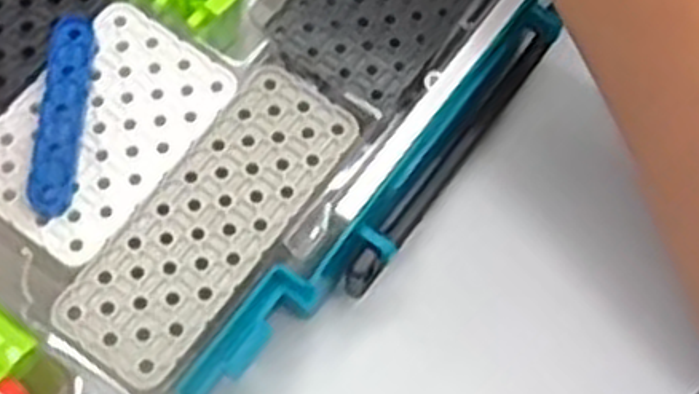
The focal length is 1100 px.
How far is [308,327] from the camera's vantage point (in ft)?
1.142

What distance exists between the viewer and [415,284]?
0.356 m

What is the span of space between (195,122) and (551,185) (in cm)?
11.9

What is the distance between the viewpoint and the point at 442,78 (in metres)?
0.343

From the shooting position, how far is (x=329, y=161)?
1.074 feet

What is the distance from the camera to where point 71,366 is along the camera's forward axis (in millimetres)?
303

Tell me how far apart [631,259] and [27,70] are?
19.8 cm

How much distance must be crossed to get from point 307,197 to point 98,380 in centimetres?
7.8

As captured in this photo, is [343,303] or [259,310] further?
[343,303]

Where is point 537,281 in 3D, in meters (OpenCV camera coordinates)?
(0.061, 0.027, 0.358)

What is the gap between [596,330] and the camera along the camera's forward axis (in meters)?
0.355

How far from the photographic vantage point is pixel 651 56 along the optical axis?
303 mm

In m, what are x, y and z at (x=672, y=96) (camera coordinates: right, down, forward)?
(0.090, -0.028, 0.304)

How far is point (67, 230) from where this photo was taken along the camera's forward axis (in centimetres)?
31.6

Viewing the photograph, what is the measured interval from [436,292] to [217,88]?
0.096 meters

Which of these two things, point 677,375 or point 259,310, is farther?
point 677,375

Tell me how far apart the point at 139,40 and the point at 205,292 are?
83 mm

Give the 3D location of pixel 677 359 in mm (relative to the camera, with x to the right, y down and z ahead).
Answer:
(103, 51, 349)

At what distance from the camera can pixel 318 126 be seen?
332mm
